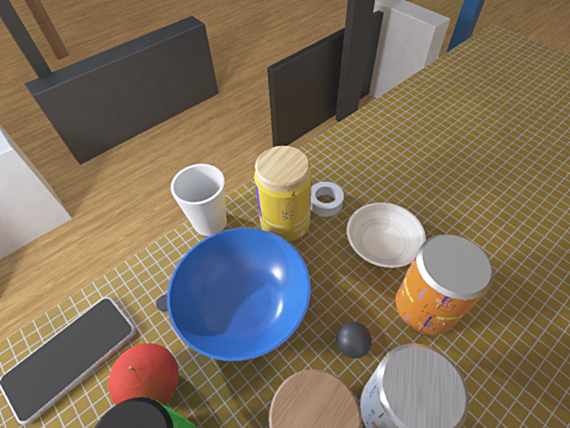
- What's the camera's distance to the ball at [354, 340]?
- ~0.397m.
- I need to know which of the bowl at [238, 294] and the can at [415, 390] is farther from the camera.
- The bowl.
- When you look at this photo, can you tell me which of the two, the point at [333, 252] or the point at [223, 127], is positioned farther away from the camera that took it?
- The point at [223, 127].
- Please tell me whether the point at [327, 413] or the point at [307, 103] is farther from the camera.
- The point at [307, 103].
